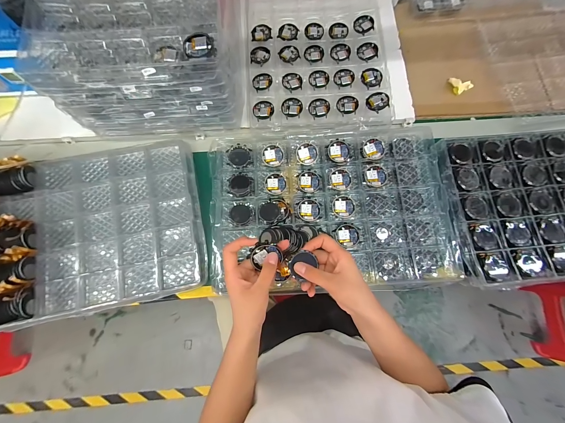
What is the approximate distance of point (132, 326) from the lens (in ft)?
3.704

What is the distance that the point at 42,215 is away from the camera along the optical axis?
45.9cm

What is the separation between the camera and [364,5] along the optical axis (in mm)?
558

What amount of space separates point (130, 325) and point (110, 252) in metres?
0.902

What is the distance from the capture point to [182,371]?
106.7 cm

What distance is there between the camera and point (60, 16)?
38.5 centimetres

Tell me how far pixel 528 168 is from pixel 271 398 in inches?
25.58

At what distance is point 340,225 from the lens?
45.8cm

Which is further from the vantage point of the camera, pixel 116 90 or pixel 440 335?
pixel 440 335

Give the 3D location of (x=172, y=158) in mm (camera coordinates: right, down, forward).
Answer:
(-230, -111, 500)

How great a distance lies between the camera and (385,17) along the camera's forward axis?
0.592 meters

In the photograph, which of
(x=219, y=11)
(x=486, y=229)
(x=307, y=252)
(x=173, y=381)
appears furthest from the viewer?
(x=173, y=381)

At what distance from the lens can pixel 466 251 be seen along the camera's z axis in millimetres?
453

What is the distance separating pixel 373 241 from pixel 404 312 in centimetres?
90.8

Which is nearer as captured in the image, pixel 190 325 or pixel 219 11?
pixel 219 11

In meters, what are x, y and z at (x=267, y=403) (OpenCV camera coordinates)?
(-0.020, 0.262, 0.324)

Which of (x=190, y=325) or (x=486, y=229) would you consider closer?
(x=486, y=229)

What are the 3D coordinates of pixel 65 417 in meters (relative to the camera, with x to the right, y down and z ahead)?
(-0.970, 0.919, 1.065)

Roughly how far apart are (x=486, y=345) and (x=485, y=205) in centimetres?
103.4

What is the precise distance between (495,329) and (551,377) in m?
0.277

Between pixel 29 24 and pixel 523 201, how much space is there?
0.927 m

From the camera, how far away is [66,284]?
444mm

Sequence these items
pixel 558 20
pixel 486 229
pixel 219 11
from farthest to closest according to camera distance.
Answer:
pixel 558 20, pixel 486 229, pixel 219 11
